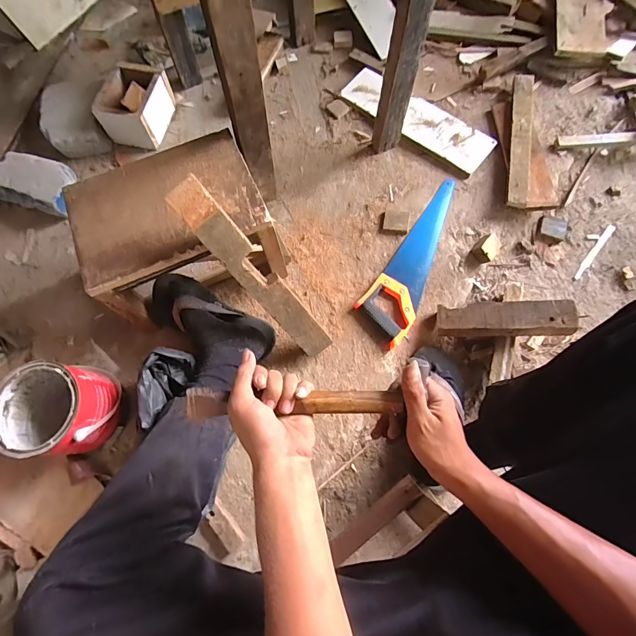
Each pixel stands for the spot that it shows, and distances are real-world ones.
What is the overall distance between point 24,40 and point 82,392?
1081 mm

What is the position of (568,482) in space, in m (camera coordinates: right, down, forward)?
(0.305, 0.200, 0.447)

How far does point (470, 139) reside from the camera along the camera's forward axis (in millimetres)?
903

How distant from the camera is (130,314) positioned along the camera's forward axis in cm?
69.8

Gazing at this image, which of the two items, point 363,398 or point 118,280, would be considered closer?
point 363,398

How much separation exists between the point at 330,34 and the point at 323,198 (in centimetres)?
53.8

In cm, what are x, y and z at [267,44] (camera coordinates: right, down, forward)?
(-13.8, -75.2, 100.9)

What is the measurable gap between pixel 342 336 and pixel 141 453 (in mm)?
419

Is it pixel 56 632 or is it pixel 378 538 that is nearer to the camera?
pixel 56 632

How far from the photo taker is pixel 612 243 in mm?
857

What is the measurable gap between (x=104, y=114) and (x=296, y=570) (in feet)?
3.30

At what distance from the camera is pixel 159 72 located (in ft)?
2.94

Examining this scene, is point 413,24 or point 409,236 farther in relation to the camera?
point 409,236

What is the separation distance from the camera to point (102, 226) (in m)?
0.63

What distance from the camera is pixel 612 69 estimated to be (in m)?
0.93

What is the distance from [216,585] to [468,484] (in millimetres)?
318

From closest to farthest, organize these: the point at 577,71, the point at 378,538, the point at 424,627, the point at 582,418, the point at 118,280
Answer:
the point at 424,627
the point at 582,418
the point at 118,280
the point at 378,538
the point at 577,71

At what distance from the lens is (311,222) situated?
0.86 m

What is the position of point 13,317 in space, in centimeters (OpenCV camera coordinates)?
(-66.8, -0.1, 80.6)

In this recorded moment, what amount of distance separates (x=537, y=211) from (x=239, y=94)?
71.4 centimetres

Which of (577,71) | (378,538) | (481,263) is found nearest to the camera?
(378,538)

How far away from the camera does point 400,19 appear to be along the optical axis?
0.64 m

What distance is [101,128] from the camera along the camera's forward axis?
917mm
